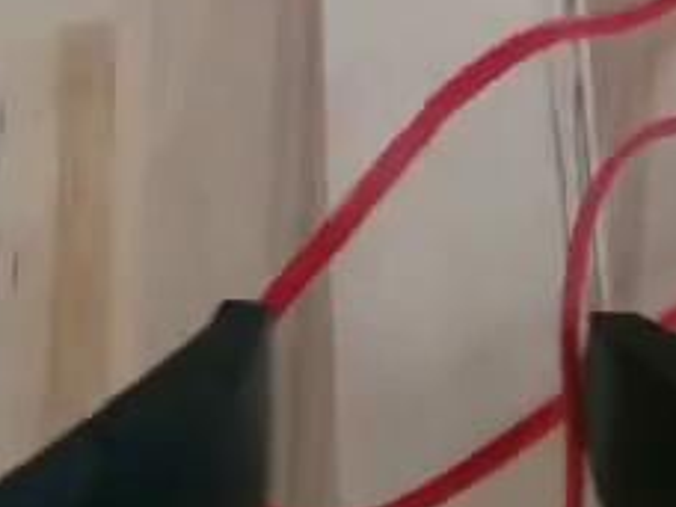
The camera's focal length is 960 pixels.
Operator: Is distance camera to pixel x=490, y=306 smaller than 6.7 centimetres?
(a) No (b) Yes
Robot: a
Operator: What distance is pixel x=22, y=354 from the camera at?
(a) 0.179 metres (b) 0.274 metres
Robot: a
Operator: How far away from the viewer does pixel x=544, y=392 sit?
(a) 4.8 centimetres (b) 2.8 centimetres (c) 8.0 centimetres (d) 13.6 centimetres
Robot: d
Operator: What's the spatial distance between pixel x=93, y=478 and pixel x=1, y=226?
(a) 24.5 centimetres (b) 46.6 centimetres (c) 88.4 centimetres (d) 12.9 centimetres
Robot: d
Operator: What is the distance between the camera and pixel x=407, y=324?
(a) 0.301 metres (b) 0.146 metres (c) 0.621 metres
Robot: b
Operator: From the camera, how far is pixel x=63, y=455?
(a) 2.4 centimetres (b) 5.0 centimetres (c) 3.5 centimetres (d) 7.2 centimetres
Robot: d
